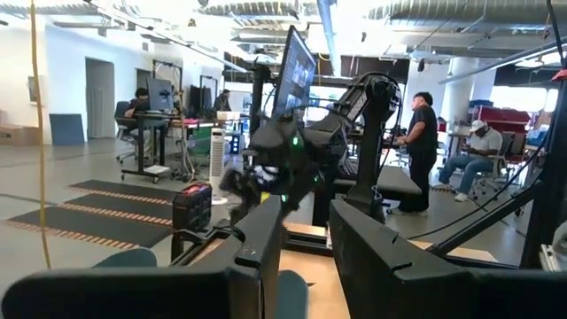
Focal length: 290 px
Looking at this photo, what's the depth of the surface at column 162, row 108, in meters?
4.007 meters

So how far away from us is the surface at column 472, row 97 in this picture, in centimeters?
497.0 centimeters

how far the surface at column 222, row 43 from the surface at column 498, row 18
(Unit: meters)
4.236 meters

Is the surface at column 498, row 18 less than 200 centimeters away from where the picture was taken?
no

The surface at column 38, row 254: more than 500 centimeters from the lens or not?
no

